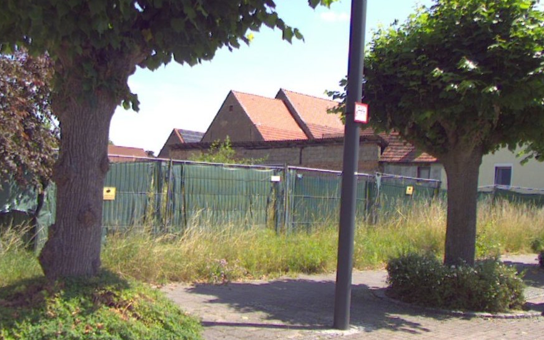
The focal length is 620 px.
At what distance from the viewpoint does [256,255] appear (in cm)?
1084

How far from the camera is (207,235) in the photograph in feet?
34.4

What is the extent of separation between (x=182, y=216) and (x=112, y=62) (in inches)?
280

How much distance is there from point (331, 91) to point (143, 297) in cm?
414

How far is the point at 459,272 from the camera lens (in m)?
8.85

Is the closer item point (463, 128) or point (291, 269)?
point (463, 128)

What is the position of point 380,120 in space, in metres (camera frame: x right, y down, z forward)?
(1.57, -0.69, 9.78)

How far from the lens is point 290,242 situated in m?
11.6

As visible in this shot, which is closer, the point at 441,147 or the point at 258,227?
the point at 441,147

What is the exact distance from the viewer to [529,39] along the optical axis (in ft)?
27.9

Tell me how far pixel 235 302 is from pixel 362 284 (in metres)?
3.29

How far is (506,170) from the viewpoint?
109 feet

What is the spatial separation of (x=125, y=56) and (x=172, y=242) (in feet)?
17.8

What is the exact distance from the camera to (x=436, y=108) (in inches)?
358

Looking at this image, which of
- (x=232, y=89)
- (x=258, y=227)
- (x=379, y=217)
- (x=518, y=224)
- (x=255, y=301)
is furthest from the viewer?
(x=232, y=89)

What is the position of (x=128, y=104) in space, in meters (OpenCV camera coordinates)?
(-1.19, -0.53, 5.09)

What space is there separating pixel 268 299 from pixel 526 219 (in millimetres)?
13910

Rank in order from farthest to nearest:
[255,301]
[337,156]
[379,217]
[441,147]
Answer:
[337,156], [379,217], [441,147], [255,301]

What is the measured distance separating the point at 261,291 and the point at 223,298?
97 cm

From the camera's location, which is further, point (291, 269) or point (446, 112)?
point (291, 269)

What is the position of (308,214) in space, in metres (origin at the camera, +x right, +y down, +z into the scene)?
(0.80, 1.00, 14.84)

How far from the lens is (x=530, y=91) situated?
28.8ft

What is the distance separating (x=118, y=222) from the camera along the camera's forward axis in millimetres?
10503
